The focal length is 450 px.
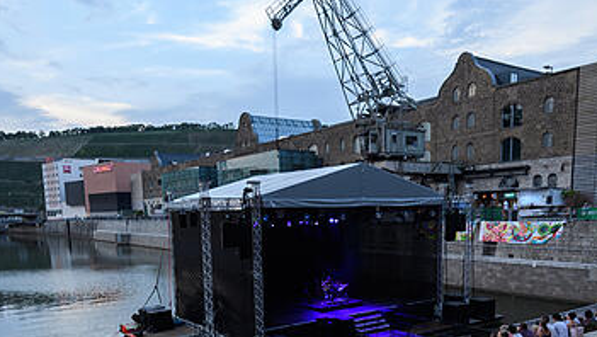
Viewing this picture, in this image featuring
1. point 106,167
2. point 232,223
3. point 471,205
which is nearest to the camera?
point 232,223

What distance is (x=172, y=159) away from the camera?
70916 millimetres

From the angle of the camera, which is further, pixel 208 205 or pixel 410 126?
pixel 410 126

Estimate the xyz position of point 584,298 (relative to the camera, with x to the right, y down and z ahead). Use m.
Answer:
(12.14, 5.60, 18.29)

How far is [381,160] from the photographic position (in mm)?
29041

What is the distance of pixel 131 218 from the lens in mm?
58256

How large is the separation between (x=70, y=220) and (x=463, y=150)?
211ft

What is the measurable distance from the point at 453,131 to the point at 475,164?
280 centimetres

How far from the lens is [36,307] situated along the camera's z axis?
21.3 metres

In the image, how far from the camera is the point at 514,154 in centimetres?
2723

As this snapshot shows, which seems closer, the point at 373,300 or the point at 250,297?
the point at 250,297

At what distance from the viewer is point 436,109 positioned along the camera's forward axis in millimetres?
31848

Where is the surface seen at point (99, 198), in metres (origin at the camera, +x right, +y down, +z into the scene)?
(-33.16, 5.52, 75.93)

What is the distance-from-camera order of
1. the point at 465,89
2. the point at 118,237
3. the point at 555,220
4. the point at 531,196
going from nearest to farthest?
the point at 555,220 → the point at 531,196 → the point at 465,89 → the point at 118,237

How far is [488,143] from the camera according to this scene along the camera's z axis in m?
28.5

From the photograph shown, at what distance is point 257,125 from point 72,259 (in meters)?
23.8

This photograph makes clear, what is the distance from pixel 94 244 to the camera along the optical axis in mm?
59567

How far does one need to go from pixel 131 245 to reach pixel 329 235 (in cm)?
4202

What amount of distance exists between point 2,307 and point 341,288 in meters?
17.2

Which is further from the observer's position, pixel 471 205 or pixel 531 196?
pixel 531 196

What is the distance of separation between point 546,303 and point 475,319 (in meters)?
7.30

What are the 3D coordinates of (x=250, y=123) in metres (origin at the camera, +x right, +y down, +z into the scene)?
(-5.38, -4.80, 52.87)

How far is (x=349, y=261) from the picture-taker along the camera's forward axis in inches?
684
